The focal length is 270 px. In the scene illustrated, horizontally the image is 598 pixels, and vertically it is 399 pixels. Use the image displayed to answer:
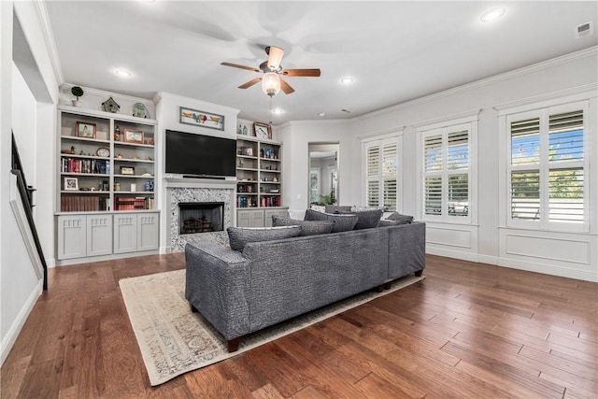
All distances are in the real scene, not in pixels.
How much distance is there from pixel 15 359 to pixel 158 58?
3.58 m

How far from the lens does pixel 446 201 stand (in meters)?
4.94

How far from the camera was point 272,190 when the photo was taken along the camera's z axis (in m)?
7.16

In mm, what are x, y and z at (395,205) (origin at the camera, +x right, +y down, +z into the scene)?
(2047, 119, 5719)

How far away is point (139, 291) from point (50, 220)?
227cm

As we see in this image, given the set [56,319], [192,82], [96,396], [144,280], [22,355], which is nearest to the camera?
[96,396]

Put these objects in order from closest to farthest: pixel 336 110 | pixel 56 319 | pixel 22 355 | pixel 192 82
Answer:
pixel 22 355 < pixel 56 319 < pixel 192 82 < pixel 336 110

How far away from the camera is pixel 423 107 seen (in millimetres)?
5227

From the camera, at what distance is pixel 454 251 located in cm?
483

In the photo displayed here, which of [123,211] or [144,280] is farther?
[123,211]

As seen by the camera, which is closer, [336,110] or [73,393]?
[73,393]

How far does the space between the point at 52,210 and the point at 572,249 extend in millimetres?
7437

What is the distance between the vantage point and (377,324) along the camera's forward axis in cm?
229

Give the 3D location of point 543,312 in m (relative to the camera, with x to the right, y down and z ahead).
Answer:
(2.31, 1.07, 2.56)

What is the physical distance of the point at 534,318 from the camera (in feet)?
7.98

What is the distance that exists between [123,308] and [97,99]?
4.17 metres

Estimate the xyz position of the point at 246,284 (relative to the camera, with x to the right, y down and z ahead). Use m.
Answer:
(-0.37, 0.60, 1.92)

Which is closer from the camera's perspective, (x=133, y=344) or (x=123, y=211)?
(x=133, y=344)

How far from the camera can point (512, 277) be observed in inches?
145

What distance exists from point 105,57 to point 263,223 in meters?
4.23

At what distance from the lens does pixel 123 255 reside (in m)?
4.66

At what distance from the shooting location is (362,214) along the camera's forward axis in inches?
119

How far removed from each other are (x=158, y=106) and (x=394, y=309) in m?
5.30
